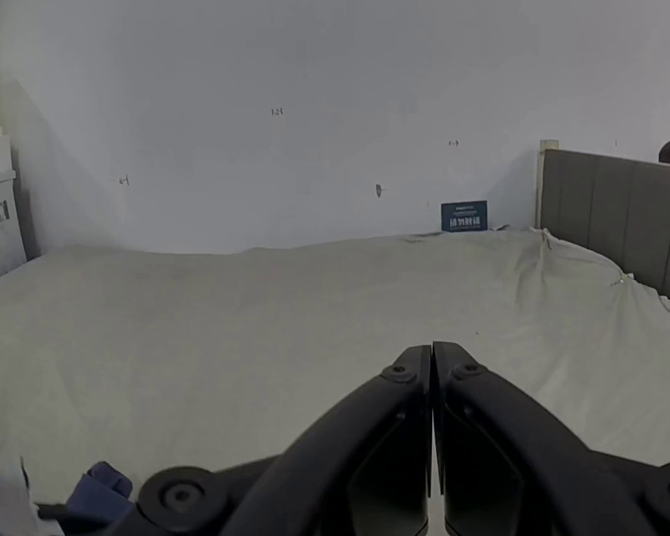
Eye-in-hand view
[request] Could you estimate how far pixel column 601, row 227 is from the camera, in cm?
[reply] About 74.4 cm.
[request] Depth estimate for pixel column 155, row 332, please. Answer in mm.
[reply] About 740 mm.
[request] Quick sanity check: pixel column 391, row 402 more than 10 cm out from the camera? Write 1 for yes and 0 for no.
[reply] 0
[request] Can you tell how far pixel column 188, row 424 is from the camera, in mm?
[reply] About 501 mm.
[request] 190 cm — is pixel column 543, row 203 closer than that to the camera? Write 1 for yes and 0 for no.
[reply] 1
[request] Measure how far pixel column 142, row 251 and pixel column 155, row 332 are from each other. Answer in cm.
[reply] About 72.1 cm.
